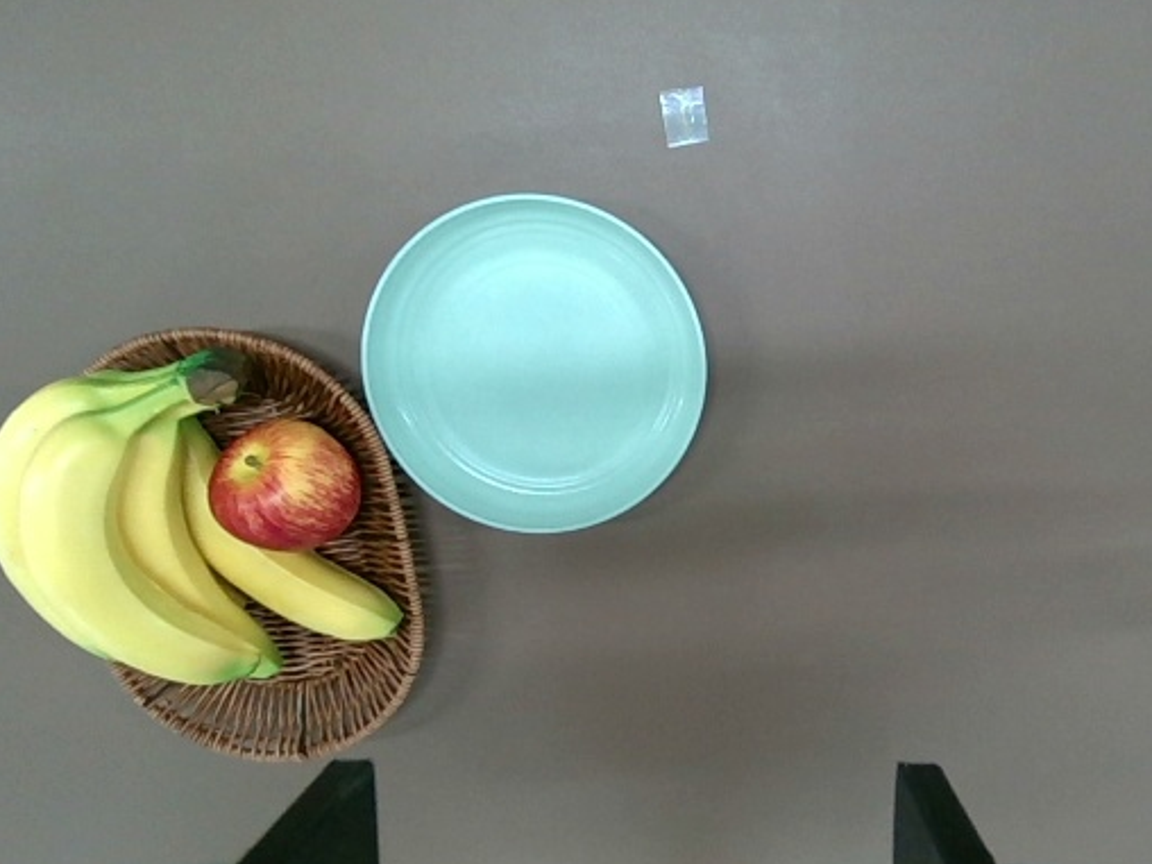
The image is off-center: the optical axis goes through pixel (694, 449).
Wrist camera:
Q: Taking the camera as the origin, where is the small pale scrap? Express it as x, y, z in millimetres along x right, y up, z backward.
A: [-6, 191, -492]
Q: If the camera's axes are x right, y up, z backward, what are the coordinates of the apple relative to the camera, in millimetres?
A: [-224, -16, -481]
